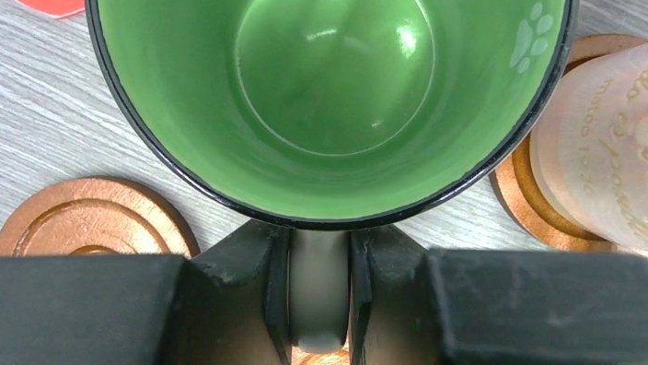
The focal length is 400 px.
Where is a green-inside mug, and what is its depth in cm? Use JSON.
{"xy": [333, 55], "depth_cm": 16.2}
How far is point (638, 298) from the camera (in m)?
0.033
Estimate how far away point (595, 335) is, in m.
0.030
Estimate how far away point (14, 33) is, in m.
0.208
